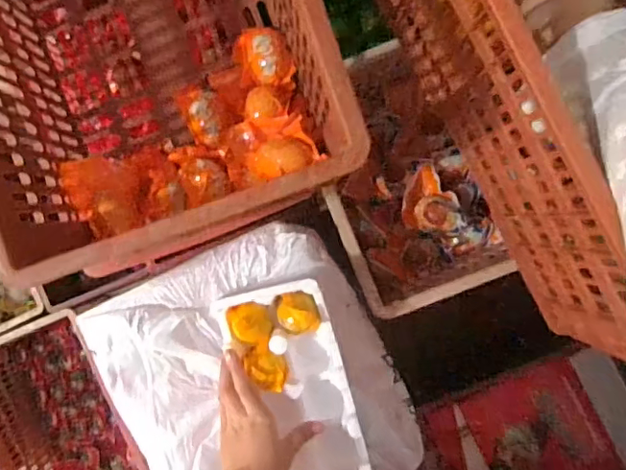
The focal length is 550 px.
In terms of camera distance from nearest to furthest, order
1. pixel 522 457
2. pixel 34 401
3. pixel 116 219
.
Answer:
pixel 116 219 < pixel 522 457 < pixel 34 401

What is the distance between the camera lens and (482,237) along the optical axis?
0.780 metres

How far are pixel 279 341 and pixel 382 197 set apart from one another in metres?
0.293

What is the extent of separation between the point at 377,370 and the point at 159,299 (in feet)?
0.908

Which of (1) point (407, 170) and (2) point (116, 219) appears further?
(1) point (407, 170)

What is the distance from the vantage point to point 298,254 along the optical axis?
63.1 cm

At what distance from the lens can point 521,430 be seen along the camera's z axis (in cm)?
114.1

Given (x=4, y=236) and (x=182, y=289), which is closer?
(x=4, y=236)

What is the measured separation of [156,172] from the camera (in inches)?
23.97

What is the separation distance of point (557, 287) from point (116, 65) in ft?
1.863

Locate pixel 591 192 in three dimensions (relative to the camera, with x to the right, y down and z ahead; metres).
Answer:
(0.209, -0.031, 0.432)

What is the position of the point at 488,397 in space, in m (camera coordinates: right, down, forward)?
(0.368, 0.346, 1.172)

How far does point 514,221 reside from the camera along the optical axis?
0.639 m

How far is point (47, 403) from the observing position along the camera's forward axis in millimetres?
1301

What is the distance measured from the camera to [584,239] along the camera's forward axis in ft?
1.649

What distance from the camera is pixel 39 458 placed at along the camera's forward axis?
1.249 meters

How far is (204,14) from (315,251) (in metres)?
0.308

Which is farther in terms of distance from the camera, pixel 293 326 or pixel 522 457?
pixel 522 457

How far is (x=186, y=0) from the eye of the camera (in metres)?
0.644

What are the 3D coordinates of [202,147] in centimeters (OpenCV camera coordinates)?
(-12.8, -10.0, 62.3)

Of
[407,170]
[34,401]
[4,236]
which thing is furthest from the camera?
[34,401]

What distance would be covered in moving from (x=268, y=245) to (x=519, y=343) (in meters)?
0.706

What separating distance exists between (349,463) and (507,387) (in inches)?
25.21
